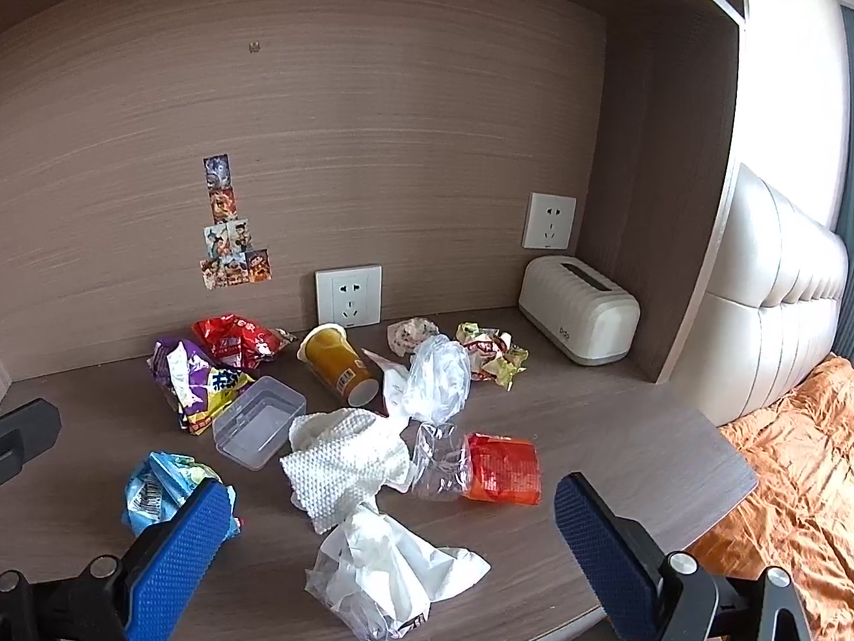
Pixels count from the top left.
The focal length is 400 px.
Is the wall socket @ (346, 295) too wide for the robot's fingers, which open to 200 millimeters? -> No.
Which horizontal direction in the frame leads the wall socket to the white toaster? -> Right.
